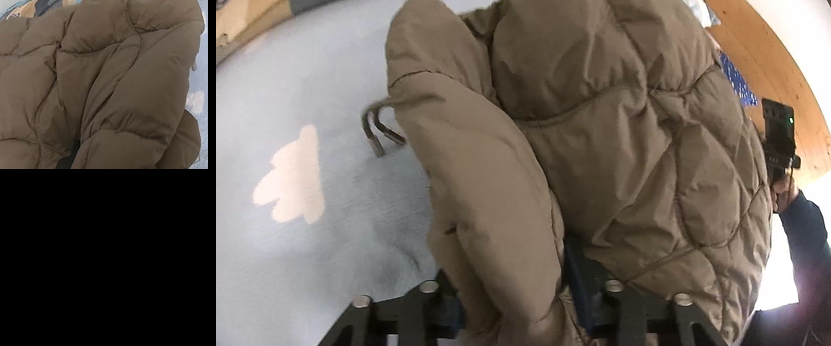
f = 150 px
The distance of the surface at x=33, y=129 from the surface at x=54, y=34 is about 9.4 cm.
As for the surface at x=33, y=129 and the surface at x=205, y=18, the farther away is the surface at x=205, y=18.
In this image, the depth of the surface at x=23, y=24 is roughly 19.2 cm.
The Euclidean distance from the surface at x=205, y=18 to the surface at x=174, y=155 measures 31.7 cm.
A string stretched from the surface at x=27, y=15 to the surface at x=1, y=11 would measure 59.7 cm.
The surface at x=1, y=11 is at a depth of 93.1 cm.
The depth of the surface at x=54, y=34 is 14.7 cm.
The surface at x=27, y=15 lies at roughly 63.1 cm from the camera.
